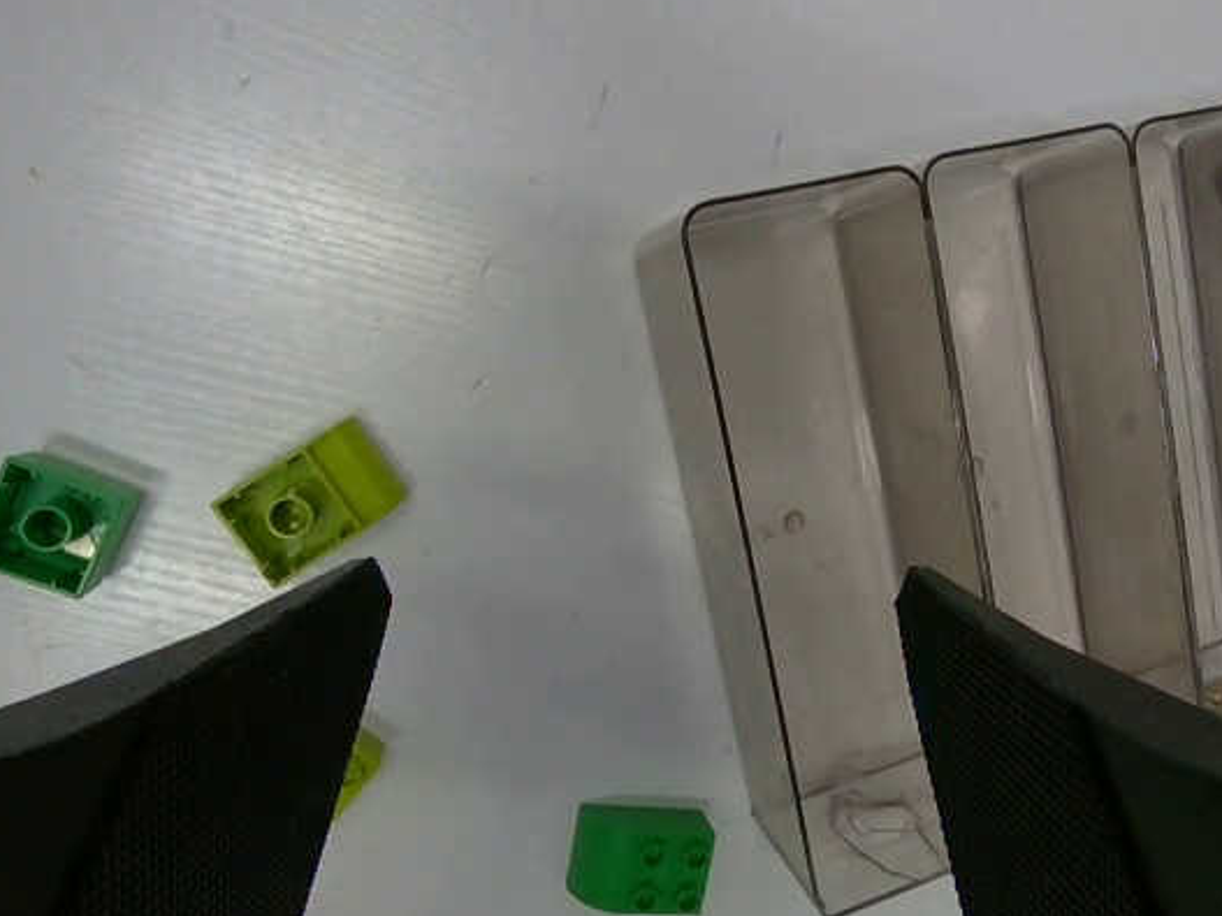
the yellow-green brick at (323, 492) depth (from camera): 28 cm
the yellow-green brick at (323, 492) grip opening: 3 cm
approx. length of the yellow-green brick at (323, 492): 5 cm
the green brick at (56, 520) observed depth: 26 cm
